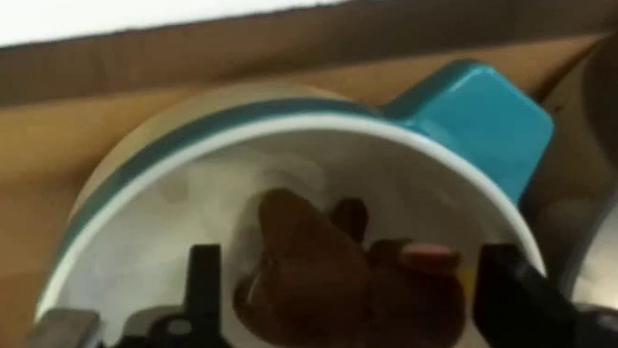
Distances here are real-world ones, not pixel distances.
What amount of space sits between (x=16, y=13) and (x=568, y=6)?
157 millimetres

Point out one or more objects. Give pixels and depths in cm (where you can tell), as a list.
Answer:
- white bowl [304, 122]
- brown toy [317, 286]: 16.7 cm

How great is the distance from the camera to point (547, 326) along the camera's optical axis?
13.1cm

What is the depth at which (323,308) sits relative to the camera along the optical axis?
0.549 ft

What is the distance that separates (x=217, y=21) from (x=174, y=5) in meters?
0.073

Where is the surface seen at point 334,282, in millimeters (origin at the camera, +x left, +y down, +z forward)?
(-6, 27, 167)

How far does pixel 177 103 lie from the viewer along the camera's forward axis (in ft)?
0.655

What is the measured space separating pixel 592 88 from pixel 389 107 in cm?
5.5

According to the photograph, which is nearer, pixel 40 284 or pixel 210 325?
pixel 210 325

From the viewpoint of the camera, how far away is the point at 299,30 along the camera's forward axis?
20.0cm

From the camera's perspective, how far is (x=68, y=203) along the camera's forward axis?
0.668 feet

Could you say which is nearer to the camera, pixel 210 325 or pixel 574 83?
pixel 210 325

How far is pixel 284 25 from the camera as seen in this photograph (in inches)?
7.84

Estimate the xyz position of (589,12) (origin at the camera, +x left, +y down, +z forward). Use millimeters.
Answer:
(-82, -47, 211)

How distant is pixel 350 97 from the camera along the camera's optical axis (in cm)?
20.8

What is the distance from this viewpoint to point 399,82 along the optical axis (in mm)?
208

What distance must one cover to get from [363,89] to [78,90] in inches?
3.32
